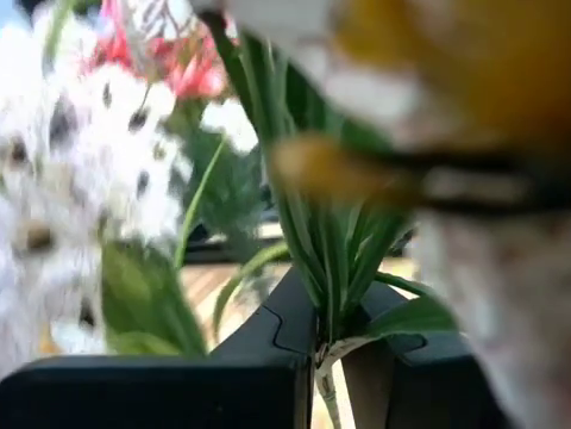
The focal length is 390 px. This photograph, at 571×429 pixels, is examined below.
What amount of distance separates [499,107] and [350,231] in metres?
0.036

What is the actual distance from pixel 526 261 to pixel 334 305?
0.038 m

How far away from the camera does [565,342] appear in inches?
1.66

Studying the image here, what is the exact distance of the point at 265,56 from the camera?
0.213ft

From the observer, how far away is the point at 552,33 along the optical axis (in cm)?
4.2

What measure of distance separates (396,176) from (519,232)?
1.9 centimetres

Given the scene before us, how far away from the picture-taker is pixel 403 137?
56mm

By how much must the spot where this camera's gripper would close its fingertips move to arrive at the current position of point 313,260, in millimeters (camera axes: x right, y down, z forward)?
(-8, -9, -32)

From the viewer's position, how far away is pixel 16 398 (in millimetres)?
36

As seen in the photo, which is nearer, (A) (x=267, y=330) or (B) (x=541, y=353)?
(B) (x=541, y=353)

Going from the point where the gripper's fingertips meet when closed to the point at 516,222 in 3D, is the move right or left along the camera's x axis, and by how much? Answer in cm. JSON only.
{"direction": "right", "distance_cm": 1.8}

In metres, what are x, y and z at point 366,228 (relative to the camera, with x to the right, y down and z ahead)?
(0.016, 0.003, 0.076)

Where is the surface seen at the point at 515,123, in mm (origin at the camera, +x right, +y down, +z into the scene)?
(29, -11, 47)

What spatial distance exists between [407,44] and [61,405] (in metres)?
0.056

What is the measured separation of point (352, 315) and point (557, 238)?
0.133 feet

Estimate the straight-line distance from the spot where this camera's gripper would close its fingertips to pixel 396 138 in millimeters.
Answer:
60

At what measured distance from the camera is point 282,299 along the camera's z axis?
7.9 centimetres

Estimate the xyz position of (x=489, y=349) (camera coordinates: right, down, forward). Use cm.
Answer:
(2.6, 1.7, 4.8)

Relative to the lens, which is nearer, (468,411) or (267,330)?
(468,411)

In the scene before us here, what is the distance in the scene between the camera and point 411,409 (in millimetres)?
54

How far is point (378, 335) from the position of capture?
0.067 meters

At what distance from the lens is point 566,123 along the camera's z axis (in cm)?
4.5

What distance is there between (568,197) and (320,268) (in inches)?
1.68
